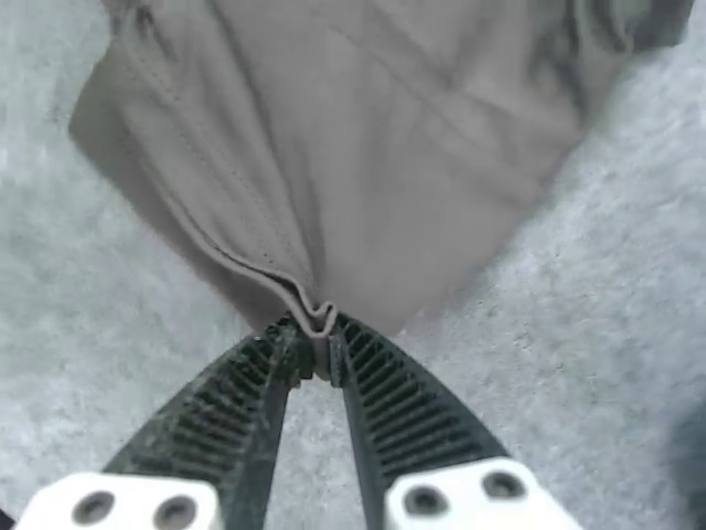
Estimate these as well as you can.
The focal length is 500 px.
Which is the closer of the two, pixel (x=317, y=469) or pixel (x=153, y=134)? Pixel (x=153, y=134).
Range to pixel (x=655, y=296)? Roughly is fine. About 18 centimetres.
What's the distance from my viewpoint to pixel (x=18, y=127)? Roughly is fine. About 17 centimetres.
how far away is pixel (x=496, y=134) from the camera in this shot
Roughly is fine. About 17 centimetres.
